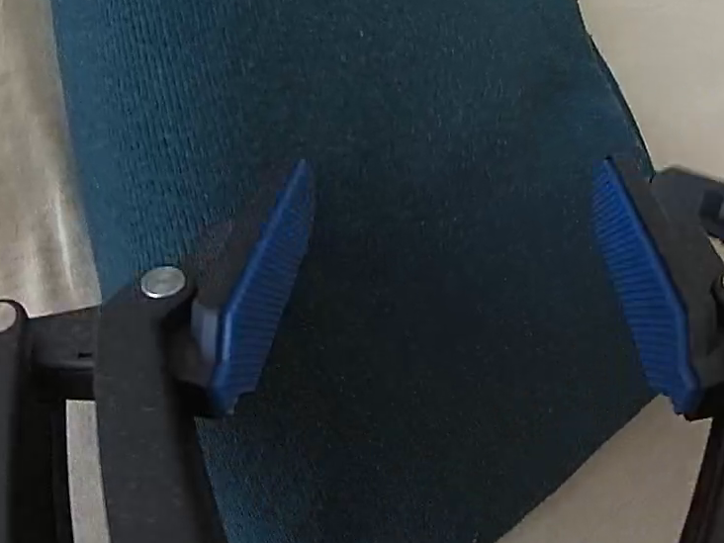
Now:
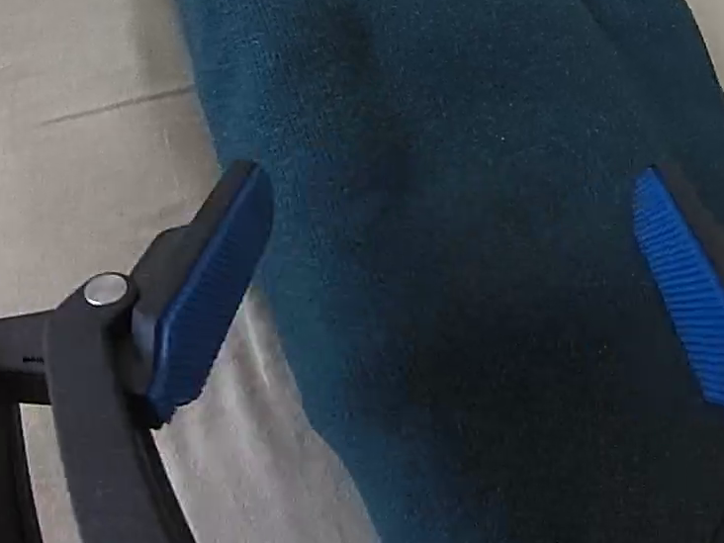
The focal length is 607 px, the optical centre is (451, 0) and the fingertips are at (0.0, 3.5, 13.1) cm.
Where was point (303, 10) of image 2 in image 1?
out of view
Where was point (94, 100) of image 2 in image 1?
out of view
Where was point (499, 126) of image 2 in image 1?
[360, 18]
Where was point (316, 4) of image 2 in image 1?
out of view
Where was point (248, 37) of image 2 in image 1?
out of view
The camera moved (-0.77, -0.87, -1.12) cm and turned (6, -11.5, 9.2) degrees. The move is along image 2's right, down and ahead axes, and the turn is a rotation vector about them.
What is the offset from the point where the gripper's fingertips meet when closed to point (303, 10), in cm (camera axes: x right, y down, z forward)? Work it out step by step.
Match in image 1: out of view, so can't triangulate
Estimated depth ≈ 19.0 cm
Right of the camera ≈ -4.8 cm
Down from the camera ≈ 0.3 cm
From the fingertips = (right, down, depth) − fingertips = (-4.8, 0.3, 19.0) − (0.0, 3.5, 13.1) = (-4.8, -3.2, 5.9) cm
Would closing now pinch that exact spot? no
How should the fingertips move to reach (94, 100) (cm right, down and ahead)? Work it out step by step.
Match in image 1: out of view, so can't triangulate
Estimated depth ≈ 17.2 cm
Right of the camera ≈ -11.7 cm
Down from the camera ≈ 3.3 cm
From the fingertips = (right, down, depth) − fingertips = (-11.7, 3.3, 17.2) − (0.0, 3.5, 13.1) = (-11.7, -0.2, 4.1) cm
Would closing now pinch that exact spot? no
